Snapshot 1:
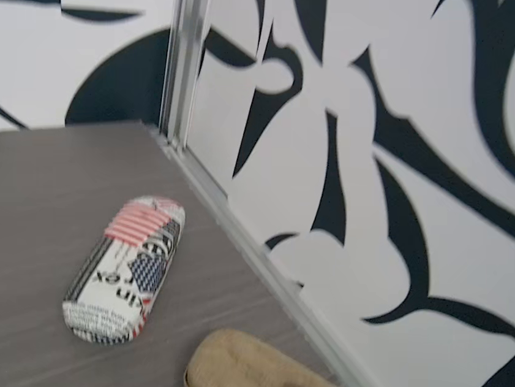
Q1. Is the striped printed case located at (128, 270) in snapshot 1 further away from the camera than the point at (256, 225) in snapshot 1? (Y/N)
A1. N

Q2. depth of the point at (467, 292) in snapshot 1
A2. 31 centimeters

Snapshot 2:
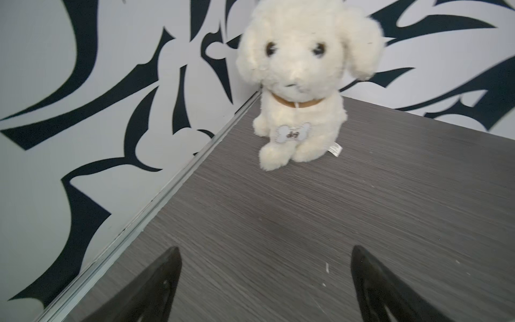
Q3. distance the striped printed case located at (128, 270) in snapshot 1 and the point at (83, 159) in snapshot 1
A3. 24 centimeters

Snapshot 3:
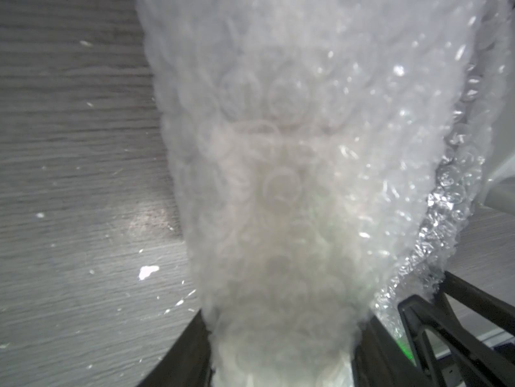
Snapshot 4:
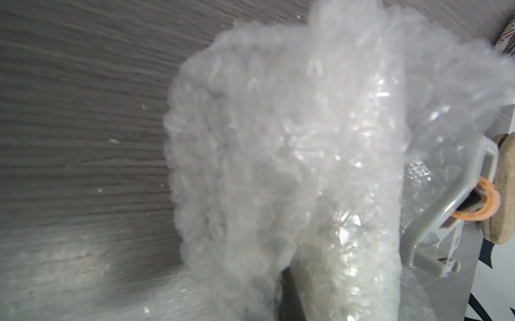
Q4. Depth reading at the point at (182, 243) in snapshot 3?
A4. 11 centimeters

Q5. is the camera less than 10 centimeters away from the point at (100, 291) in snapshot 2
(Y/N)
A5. N

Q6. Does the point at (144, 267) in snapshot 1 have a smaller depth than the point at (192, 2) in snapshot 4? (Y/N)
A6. N

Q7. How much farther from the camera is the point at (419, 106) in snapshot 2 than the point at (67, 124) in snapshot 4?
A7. 33 centimeters

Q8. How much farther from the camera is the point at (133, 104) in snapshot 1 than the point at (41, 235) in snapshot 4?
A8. 50 centimeters

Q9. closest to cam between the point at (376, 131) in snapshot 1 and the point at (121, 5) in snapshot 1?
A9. the point at (376, 131) in snapshot 1

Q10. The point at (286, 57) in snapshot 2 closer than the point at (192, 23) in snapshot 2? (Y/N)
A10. Y

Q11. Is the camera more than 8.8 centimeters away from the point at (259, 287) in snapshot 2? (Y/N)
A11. Y

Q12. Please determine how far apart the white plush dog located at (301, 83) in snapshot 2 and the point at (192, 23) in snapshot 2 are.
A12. 23 centimeters

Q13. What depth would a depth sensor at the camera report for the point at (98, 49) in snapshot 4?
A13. 7 centimeters

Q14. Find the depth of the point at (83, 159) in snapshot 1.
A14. 48 centimeters

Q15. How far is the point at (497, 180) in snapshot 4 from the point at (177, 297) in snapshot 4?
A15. 36 centimeters

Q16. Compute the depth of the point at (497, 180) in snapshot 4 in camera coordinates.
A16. 23 centimeters

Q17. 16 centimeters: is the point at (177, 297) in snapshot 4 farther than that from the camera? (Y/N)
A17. N

